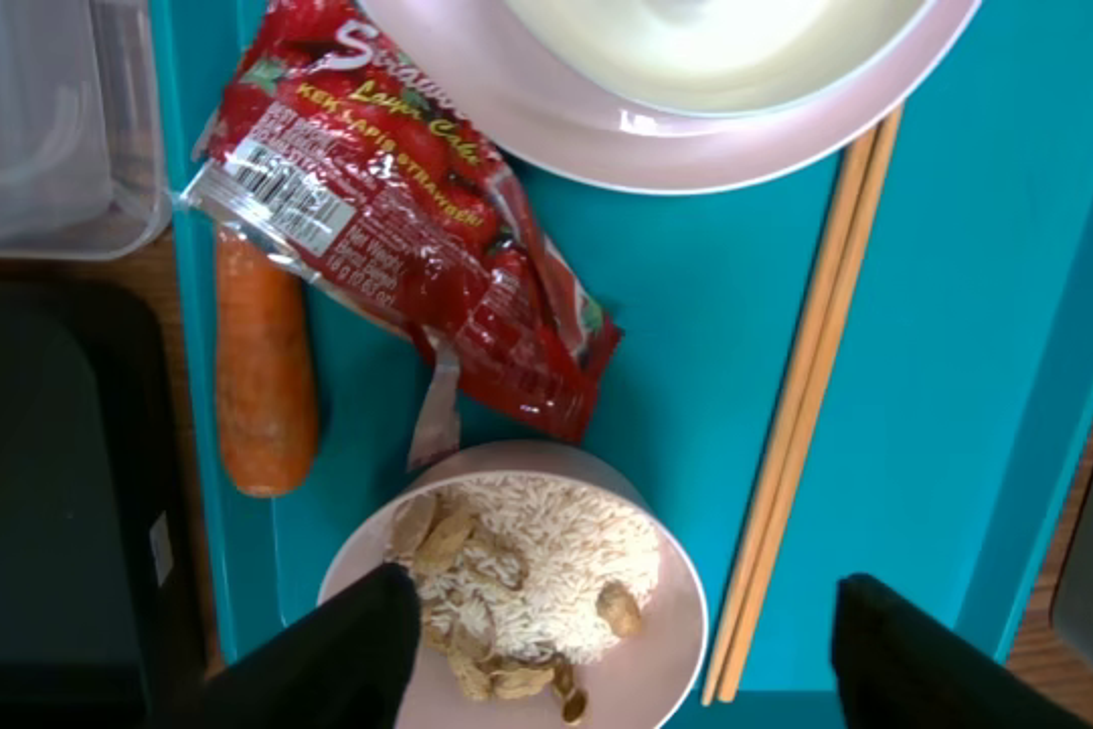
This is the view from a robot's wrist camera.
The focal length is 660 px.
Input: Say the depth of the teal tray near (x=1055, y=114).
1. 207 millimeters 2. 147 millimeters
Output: 1
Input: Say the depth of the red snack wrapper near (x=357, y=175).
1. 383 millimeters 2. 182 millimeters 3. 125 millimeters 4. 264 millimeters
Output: 2
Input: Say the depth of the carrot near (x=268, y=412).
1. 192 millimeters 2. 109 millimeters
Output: 1
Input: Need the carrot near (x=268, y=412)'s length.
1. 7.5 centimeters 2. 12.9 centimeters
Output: 1
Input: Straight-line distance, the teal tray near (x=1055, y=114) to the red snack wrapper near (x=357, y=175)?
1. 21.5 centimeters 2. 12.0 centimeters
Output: 1
